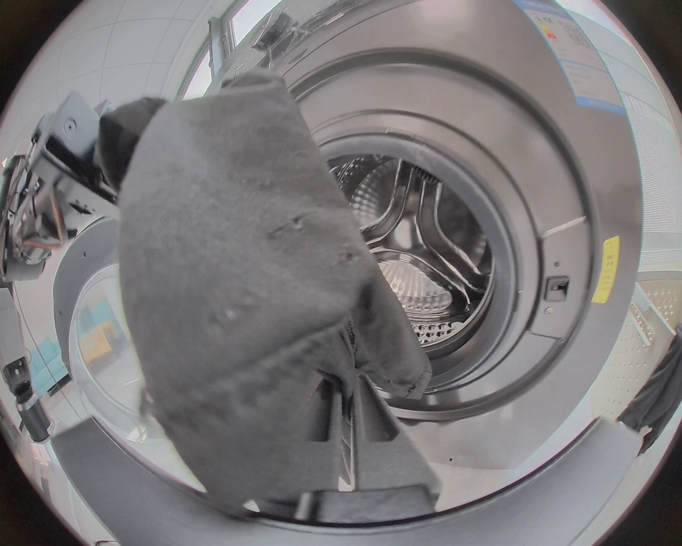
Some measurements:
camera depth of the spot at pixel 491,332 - 136 mm
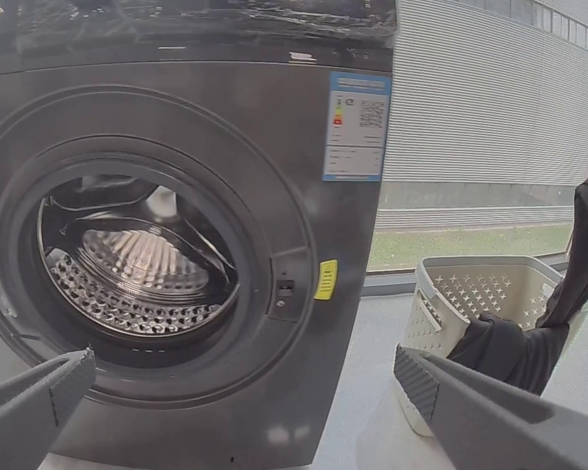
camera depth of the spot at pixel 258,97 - 277 mm
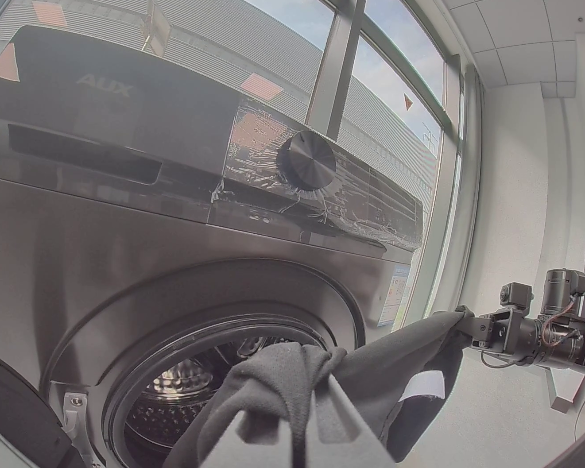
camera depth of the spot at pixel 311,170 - 214 mm
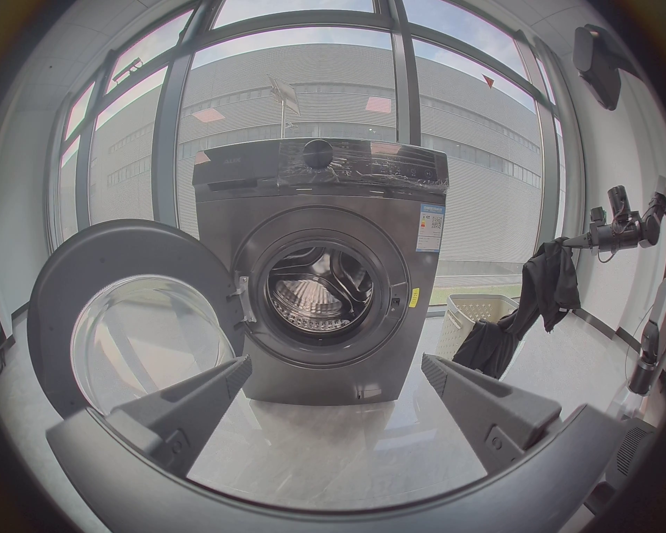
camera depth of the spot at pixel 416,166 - 335 mm
